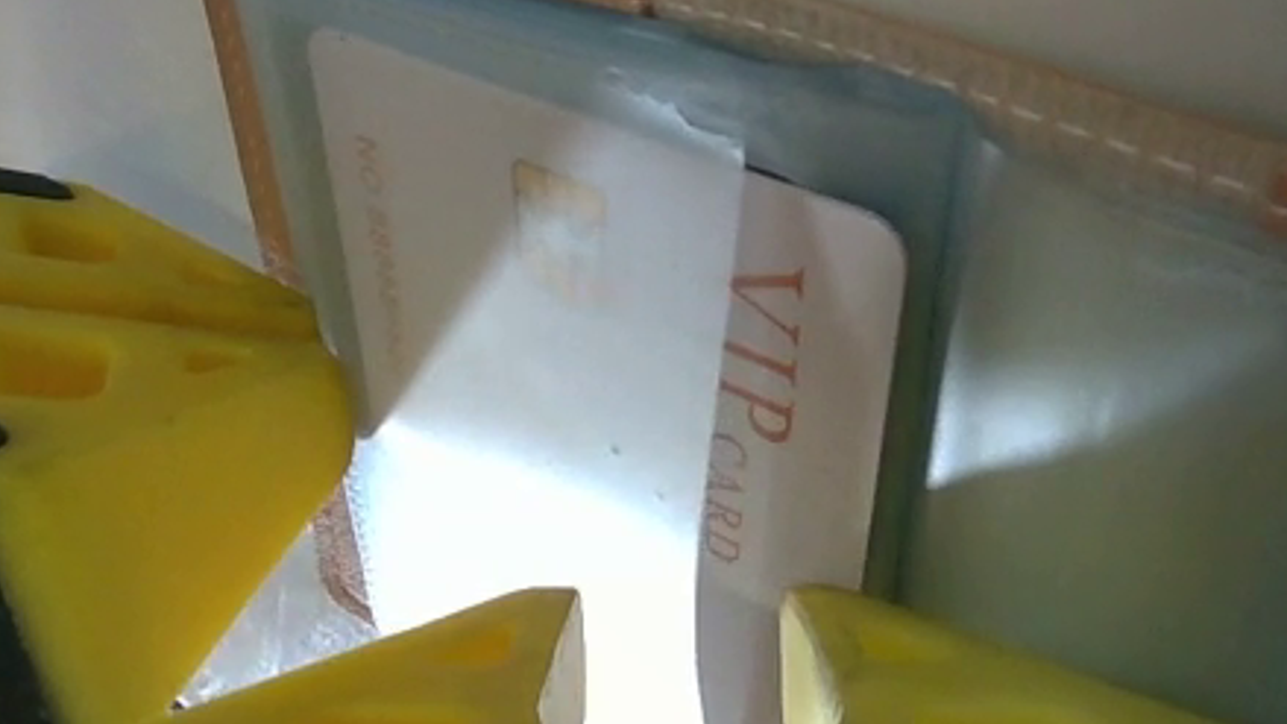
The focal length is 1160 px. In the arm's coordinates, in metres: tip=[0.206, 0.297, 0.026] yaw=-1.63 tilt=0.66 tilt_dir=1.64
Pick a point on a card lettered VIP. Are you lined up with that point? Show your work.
Card lettered VIP: pixel (813, 320)
Spot straight below the gripper: (726, 605)
Error right in the picture ≈ 0.005 m
Error up in the picture ≈ 0.031 m
Picture right, in the arm's axes = (cos(yaw), sin(yaw)) = (cos(-1.63), sin(-1.63)) = (-0.059, -0.998)
Picture up, in the arm's axes = (-sin(yaw), cos(yaw)) = (0.998, -0.059)
Move = error right * picture right + error up * picture up = 0.005 * (-0.059, -0.998) + 0.031 * (0.998, -0.059) = (0.031, -0.007) m
Target = tip + move = (0.206, 0.297) + (0.031, -0.007) = (0.237, 0.290) m
Length of the move = sqrt(0.031^2 + (-0.007)^2) = 0.032 m
Lined up (within 0.02 m)? 0.032 >= 0.02, so no
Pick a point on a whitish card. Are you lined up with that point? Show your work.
Whitish card: pixel (505, 408)
Spot straight below the gripper: (726, 605)
Error right in the picture ≈ -0.025 m
Error up in the picture ≈ 0.009 m
Picture right, in the arm's axes = (cos(yaw), sin(yaw)) = (cos(-1.63), sin(-1.63)) = (-0.059, -0.998)
Picture up, in the arm's axes = (-sin(yaw), cos(yaw)) = (0.998, -0.059)
Move = error right * picture right + error up * picture up = -0.025 * (-0.059, -0.998) + 0.009 * (0.998, -0.059) = (0.010, 0.024) m
Target = tip + move = (0.206, 0.297) + (0.010, 0.024) = (0.216, 0.321) m
Length of the move = sqrt(0.010^2 + 0.024^2) = 0.026 m
Lined up (within 0.02 m)? 0.026 >= 0.02, so no
